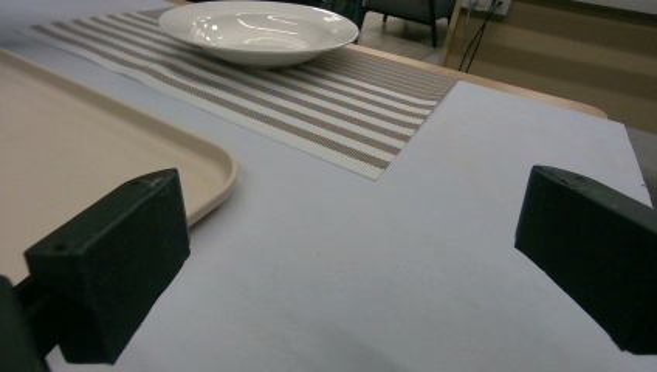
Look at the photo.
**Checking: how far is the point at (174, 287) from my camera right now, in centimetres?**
Estimated at 14.7 centimetres.

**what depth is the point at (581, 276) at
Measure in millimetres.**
Approximately 74 millimetres.

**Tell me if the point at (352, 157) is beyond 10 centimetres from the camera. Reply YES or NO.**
YES.

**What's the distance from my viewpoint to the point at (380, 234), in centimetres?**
Depth: 18.3 centimetres.

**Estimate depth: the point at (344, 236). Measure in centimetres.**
18.0 centimetres or so.

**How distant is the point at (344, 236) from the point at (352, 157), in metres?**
Roughly 0.075 metres in a straight line.

